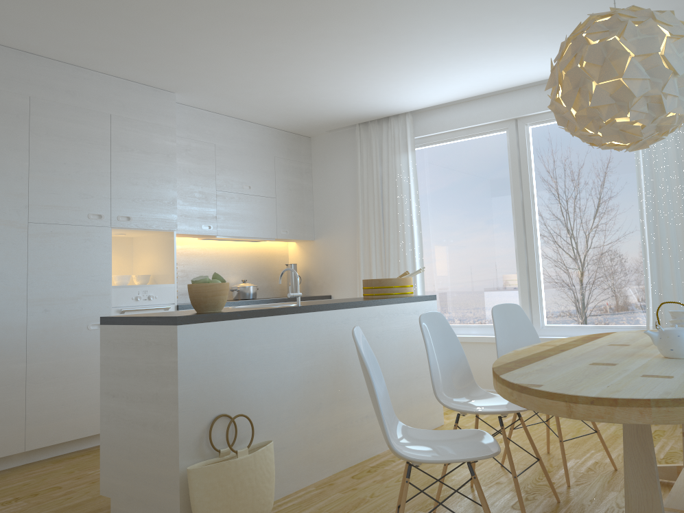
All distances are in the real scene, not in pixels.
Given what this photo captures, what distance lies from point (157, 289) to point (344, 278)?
7.21 feet

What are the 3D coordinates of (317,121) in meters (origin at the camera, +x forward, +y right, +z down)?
(6.03, -0.24, -1.36)

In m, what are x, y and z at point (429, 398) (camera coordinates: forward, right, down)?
(4.42, 0.63, 1.02)

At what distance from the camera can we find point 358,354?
85.1 inches

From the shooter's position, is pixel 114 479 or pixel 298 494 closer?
pixel 114 479

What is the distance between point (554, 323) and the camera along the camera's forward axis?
17.0ft

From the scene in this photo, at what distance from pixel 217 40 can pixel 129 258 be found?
7.13 feet

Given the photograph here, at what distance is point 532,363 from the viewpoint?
2336 millimetres

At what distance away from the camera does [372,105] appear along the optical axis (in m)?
5.59

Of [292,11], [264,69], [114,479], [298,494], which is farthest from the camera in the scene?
[264,69]

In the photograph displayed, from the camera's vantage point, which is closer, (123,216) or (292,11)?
(292,11)

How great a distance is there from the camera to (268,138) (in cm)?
615

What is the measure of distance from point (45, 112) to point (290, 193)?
2.75 meters

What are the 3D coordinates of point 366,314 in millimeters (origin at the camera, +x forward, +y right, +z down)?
(3851, 151, 363)

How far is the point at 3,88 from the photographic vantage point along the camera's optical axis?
3.87 meters

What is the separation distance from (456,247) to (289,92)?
212 centimetres

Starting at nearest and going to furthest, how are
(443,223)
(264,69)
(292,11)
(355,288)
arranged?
1. (292,11)
2. (264,69)
3. (443,223)
4. (355,288)

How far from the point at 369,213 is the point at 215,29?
9.14 ft

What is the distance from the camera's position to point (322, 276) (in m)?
6.58

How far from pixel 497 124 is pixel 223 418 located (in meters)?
3.79

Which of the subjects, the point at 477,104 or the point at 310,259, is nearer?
the point at 477,104

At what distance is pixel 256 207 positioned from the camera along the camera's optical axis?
19.6 feet

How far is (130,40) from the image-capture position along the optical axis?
389cm
